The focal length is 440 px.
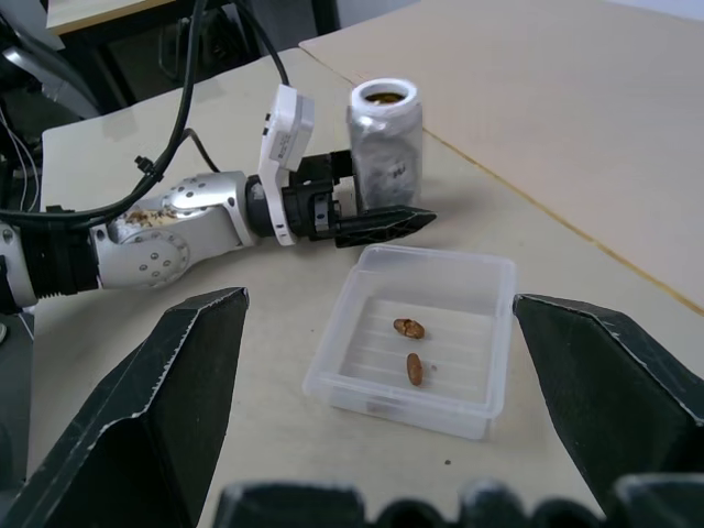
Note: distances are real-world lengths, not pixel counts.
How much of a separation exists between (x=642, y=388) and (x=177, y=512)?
7.2 centimetres

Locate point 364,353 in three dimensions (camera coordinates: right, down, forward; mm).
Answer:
(10, 56, 272)

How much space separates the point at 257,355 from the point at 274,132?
0.145m

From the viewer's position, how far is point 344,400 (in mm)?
245

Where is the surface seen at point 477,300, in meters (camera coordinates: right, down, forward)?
(0.083, 0.024, 0.279)

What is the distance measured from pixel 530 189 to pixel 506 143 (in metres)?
0.076

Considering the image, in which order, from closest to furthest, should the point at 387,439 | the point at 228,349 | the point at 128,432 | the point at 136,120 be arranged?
the point at 128,432
the point at 228,349
the point at 387,439
the point at 136,120

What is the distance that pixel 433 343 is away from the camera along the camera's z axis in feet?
0.884

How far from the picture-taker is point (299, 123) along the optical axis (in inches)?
11.10

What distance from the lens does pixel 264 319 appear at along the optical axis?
0.979 ft

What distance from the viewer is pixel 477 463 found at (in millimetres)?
217

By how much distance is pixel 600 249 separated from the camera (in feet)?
0.979

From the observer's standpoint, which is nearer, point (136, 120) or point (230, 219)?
point (230, 219)

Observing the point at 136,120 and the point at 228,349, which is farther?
the point at 136,120

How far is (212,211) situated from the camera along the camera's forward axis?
1.001ft

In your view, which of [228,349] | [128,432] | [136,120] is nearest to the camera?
[128,432]

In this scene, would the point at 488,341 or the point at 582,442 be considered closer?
the point at 582,442

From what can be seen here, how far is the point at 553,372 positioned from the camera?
0.087 meters

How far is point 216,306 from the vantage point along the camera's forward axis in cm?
8.3

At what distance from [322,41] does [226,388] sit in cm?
73.9

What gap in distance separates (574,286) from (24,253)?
13.96 inches

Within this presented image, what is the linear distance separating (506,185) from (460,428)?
0.717 feet

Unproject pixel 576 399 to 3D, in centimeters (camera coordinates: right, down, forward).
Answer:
(4.2, 2.5, 7.9)
